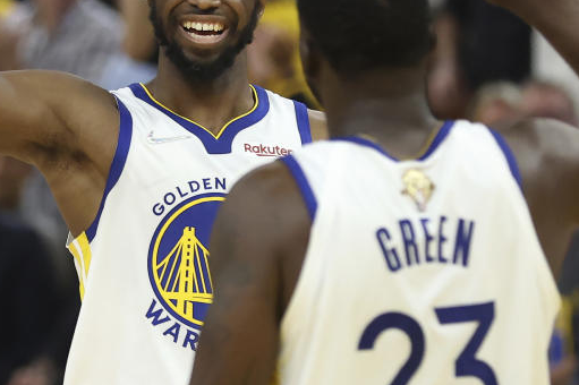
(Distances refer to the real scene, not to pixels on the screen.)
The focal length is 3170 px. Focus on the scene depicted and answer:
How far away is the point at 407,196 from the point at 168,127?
2186mm

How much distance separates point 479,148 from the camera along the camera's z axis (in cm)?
576

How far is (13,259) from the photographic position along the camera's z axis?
14.5m

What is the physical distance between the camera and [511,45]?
53.4ft

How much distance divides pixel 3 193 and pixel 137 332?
26.8ft

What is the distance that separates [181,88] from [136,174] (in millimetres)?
462

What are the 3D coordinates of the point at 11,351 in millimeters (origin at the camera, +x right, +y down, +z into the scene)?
(-1257, 721, 14383)

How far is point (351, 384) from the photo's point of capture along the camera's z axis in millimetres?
5454

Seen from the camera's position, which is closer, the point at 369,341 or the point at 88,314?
the point at 369,341

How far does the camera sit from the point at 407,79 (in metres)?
5.83

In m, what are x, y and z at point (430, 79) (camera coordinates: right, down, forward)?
(0.72, -0.58, 16.26)

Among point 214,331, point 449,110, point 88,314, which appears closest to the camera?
point 214,331

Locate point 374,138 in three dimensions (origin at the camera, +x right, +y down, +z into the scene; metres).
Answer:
(0.15, -0.10, 5.73)

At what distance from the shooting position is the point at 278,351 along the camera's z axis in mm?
5550

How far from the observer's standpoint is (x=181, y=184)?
751 centimetres

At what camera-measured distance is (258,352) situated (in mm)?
5425

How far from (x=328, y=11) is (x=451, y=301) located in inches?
22.7

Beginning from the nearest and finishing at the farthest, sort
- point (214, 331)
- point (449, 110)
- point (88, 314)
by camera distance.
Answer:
point (214, 331) < point (88, 314) < point (449, 110)

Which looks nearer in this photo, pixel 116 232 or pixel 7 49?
pixel 116 232

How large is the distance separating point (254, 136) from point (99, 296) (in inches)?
28.8

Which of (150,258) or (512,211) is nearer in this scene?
(512,211)

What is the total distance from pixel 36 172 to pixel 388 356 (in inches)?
416

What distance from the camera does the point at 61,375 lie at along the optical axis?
14.1 metres
